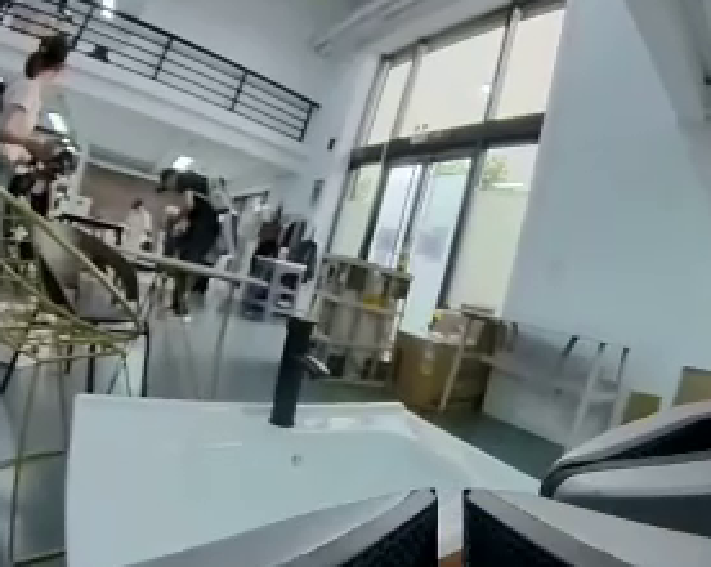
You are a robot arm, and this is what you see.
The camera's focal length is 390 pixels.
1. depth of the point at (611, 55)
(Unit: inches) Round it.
93
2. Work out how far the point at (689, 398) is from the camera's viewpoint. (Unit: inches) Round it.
65
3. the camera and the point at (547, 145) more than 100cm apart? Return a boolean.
True
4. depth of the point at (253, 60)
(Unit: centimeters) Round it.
553
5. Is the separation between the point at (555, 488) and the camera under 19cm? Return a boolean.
True
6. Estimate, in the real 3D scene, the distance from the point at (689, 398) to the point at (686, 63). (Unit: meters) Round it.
1.90
